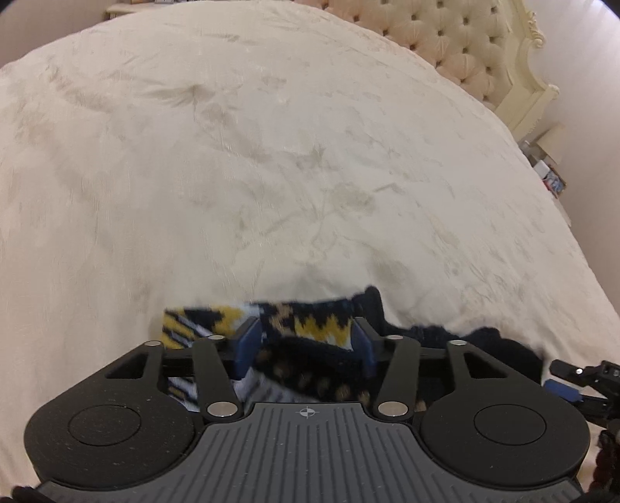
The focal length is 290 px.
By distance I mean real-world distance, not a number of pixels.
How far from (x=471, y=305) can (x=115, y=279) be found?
32.2 cm

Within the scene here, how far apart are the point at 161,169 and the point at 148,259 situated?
0.09 m

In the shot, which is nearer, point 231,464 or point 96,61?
point 231,464

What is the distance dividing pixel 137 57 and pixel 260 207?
327 millimetres

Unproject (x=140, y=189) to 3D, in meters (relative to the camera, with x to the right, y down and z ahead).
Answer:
(-0.132, -0.057, 0.200)

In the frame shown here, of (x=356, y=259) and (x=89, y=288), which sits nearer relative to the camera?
(x=89, y=288)

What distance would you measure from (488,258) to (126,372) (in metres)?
0.38

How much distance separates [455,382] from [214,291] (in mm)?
158

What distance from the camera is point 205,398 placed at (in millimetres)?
65

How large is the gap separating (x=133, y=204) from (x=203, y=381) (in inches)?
6.94

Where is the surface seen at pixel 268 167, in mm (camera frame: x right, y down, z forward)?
(-36, -88, 264)

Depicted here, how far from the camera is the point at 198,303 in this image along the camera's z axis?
0.586 feet

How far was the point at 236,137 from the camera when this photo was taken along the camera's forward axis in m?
0.27

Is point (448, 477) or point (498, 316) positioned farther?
point (498, 316)

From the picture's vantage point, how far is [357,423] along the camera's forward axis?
0.188ft

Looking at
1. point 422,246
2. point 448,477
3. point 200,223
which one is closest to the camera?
point 448,477

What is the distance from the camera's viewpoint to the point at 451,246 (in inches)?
11.90

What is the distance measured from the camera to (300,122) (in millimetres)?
319

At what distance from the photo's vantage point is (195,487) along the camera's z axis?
38 mm

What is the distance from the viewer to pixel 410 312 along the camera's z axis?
244mm

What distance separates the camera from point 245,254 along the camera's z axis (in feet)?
0.69

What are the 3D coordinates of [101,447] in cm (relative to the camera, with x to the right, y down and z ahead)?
(-4.6, 4.2, 4.2)

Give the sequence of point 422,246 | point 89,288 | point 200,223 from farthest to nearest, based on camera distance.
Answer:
point 422,246 → point 200,223 → point 89,288
